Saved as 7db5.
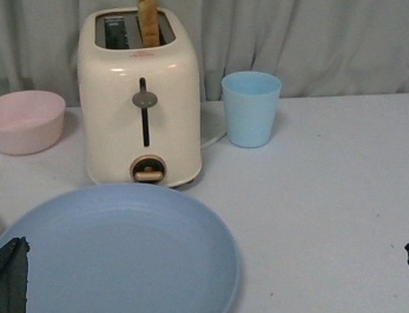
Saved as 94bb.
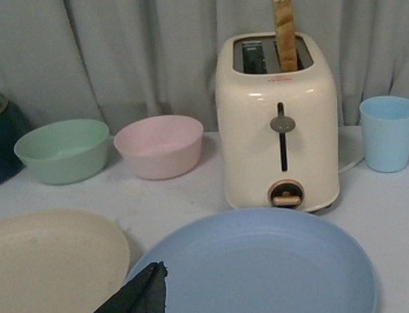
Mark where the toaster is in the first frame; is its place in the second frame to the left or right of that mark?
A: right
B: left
A: right
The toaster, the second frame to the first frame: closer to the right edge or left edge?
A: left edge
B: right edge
A: left edge
